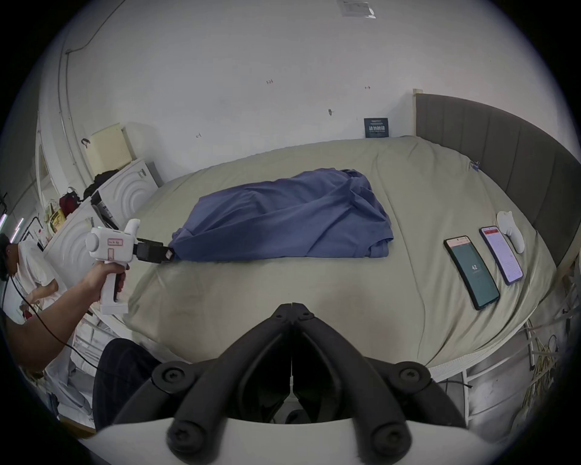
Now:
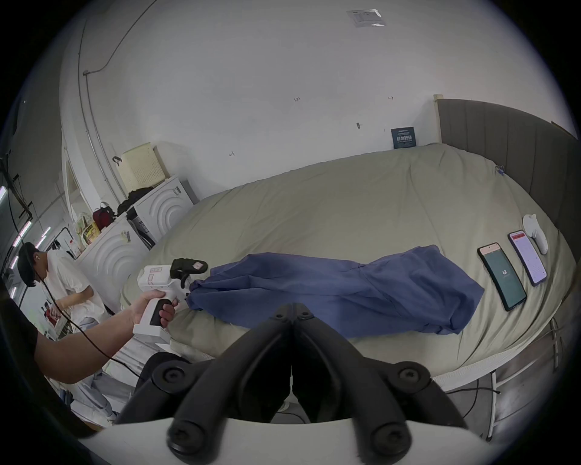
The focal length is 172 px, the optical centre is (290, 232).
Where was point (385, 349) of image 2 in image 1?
hidden
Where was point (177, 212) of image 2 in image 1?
[141, 195]
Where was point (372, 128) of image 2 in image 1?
[344, 116]
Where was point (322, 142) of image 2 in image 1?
[291, 126]
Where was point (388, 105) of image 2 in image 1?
[363, 95]
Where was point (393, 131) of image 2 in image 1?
[366, 120]
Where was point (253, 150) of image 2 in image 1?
[220, 132]
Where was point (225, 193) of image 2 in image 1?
[190, 176]
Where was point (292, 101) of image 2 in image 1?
[264, 84]
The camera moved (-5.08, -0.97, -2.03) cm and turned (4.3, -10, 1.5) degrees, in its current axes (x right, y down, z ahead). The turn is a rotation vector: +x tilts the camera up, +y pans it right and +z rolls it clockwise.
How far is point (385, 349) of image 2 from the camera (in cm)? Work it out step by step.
Same point in image 1: hidden, so can't triangulate
Depth by eye ≈ 19.8 cm
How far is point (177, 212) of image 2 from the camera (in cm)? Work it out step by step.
Same point in image 1: (141, 195)
Lens distortion: too large to triangulate
Depth by eye ≈ 132.3 cm
